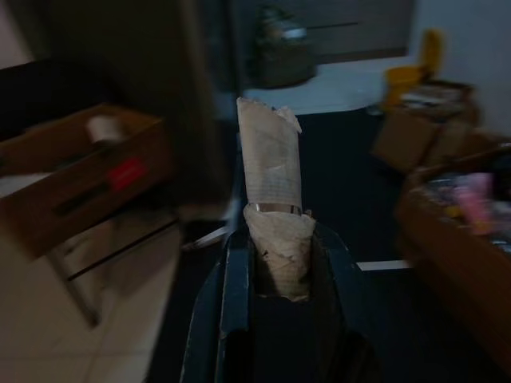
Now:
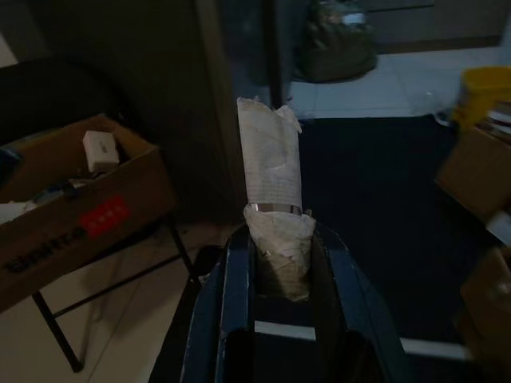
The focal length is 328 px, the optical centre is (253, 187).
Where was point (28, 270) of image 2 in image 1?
[68, 216]
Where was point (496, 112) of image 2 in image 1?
[408, 95]
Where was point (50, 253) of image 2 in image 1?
[84, 202]
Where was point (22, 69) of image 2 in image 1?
[29, 68]
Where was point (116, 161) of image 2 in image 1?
[121, 138]
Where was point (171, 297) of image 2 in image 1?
[168, 261]
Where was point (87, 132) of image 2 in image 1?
[92, 118]
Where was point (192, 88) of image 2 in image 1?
[177, 81]
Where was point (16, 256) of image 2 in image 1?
[61, 202]
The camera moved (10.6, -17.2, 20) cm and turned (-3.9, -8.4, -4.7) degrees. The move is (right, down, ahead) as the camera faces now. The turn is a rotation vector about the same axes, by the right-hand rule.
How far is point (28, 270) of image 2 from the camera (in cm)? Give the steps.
Same point in image 1: (68, 216)
Lens distortion: small
Corrected for the turn = (68, 216) rotated by (3.9, 8.4, 4.7) degrees = (127, 180)
Disparity in x = 127 - 28 = 99 px
Pixels from centre = 127 - 253 = -126 px
Depth = (focal length · move right - pixels from centre · move ahead) / disparity = (328 · 10.6 - (-126) · 20) / 99 = (3476.8 - (-2520)) / 99 = 5996.8 / 99 = 60.6 cm
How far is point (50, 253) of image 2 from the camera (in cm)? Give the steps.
Same point in image 1: (84, 202)
Lens distortion: small
Corrected for the turn = (84, 202) rotated by (3.9, 8.4, 4.7) degrees = (141, 168)
Disparity in x = 141 - 50 = 91 px
Pixels from centre = 141 - 253 = -112 px
Depth = (focal length · move right - pixels from centre · move ahead) / disparity = (328 · 10.6 - (-112) · 20) / 91 = (3476.8 - (-2240)) / 91 = 5716.8 / 91 = 62.8 cm
